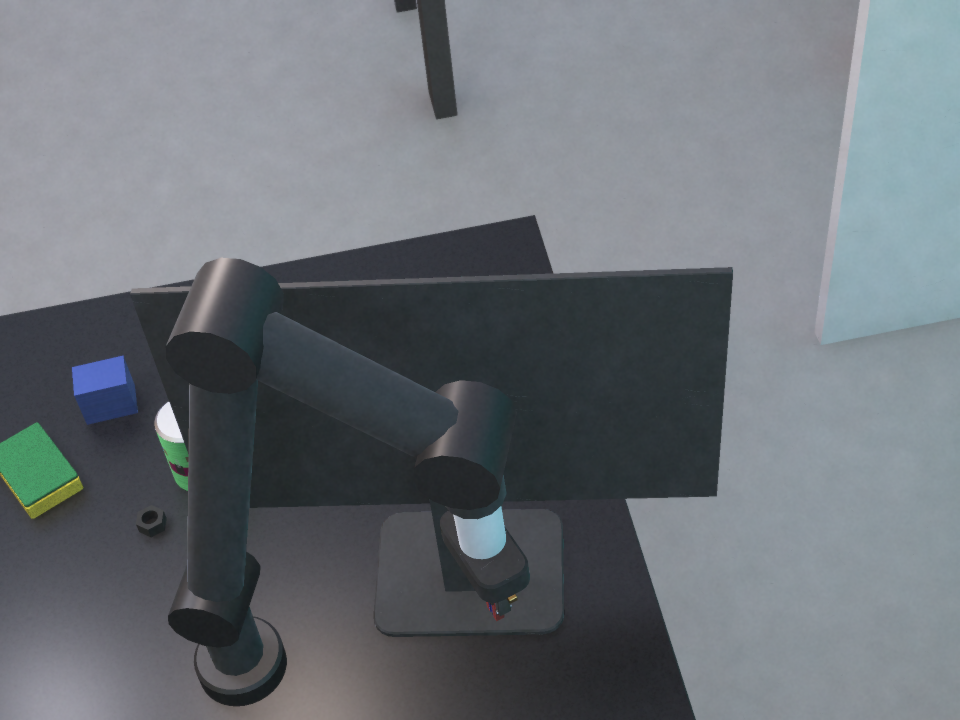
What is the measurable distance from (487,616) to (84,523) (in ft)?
1.730

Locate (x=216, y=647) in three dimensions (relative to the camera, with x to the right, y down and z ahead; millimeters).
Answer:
(-284, 310, 1608)

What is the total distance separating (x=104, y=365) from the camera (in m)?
1.940

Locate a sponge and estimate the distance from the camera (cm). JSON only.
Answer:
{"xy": [37, 471], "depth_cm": 186.9}

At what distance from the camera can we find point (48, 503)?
1858 mm

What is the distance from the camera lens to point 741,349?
2827mm

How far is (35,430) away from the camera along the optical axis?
1914mm

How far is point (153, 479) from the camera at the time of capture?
1886 mm

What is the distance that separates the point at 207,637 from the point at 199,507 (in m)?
0.225

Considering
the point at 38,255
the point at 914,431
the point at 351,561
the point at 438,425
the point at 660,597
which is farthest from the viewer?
the point at 38,255

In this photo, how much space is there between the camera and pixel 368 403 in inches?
48.91

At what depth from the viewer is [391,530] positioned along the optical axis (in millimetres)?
1794

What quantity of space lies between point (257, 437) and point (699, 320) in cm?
48.2

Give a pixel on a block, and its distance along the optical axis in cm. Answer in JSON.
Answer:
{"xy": [104, 390], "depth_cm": 191.6}

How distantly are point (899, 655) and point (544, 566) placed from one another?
35.42 inches

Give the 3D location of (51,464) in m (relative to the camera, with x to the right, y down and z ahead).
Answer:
(-0.539, 0.131, 1.875)

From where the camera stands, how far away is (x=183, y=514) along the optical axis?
6.057ft

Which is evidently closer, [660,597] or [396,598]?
[396,598]

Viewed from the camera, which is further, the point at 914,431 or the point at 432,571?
the point at 914,431
